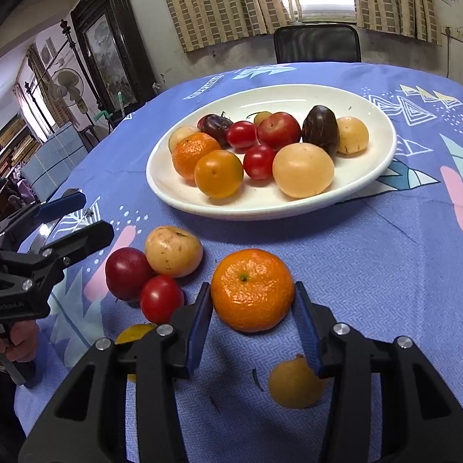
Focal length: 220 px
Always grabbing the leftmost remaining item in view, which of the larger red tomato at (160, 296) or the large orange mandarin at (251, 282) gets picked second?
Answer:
the large orange mandarin
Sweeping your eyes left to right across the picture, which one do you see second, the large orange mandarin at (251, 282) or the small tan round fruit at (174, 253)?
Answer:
the large orange mandarin
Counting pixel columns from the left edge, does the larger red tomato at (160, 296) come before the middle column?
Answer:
yes
